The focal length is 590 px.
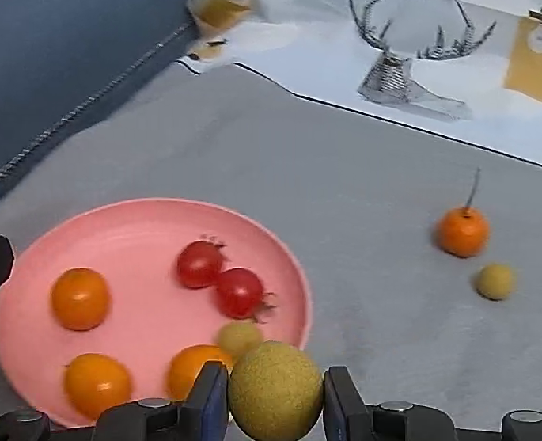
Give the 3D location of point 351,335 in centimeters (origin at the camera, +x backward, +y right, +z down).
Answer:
(-37.8, 5.2, 7.4)

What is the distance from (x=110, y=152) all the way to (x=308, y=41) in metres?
0.321

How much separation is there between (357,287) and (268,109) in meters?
0.245

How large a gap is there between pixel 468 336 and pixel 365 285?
0.083 metres

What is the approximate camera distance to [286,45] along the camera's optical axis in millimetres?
698

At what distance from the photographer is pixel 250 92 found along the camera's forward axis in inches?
23.98

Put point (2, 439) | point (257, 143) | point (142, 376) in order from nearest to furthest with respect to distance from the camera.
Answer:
point (2, 439) → point (142, 376) → point (257, 143)

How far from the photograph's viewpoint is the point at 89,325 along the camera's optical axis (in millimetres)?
360

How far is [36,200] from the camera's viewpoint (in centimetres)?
43.5

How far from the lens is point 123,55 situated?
0.580 meters

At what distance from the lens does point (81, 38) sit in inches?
19.99

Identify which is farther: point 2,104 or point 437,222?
point 437,222

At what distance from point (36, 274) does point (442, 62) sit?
50.5cm

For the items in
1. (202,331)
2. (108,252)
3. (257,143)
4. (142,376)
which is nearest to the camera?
(142,376)

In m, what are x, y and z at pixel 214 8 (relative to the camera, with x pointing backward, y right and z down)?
(-0.703, -0.070, -0.263)

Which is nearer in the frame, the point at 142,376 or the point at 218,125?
the point at 142,376

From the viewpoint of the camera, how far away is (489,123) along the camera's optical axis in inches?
23.19

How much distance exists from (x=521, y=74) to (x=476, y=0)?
10.2 centimetres

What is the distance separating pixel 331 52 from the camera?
2.251ft

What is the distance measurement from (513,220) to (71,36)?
0.420 m

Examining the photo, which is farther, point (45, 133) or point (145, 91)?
point (145, 91)

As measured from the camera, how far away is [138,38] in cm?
59.9

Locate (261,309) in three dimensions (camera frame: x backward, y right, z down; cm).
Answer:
(-38.4, -0.6, 5.8)
